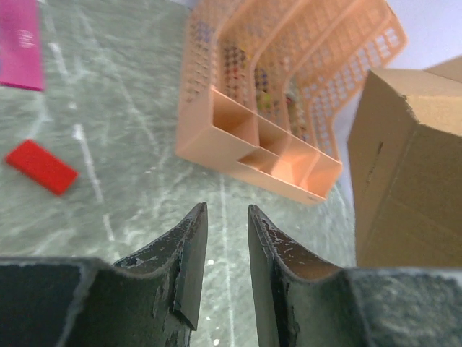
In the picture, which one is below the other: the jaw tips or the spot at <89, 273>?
the spot at <89, 273>
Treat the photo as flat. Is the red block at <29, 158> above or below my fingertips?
above
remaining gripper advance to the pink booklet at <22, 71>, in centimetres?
19.8 centimetres
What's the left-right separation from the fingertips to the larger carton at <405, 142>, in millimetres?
77 millimetres to the right
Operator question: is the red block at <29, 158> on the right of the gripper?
no
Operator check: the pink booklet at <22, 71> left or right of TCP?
left
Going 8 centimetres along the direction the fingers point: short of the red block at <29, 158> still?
yes
